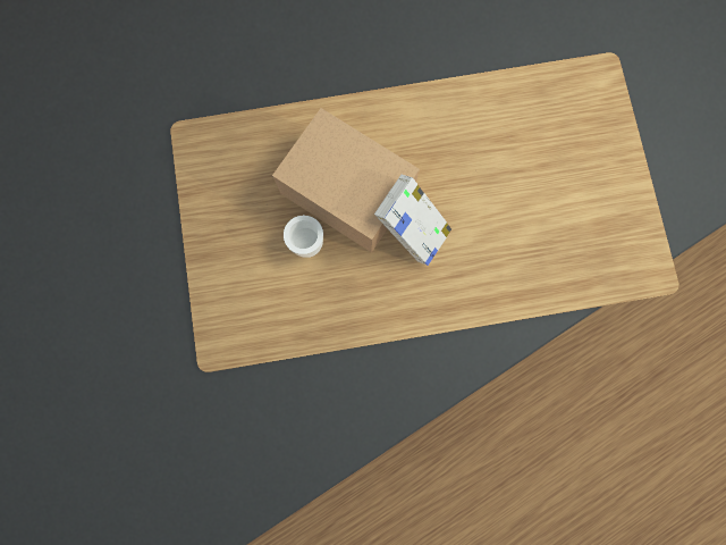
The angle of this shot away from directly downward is 10°.
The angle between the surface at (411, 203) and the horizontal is 53°.
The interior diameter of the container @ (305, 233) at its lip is 2.6 centimetres.
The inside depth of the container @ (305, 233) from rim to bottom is 2.1 centimetres.
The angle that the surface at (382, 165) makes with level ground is 0°.
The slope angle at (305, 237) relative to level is 0°.
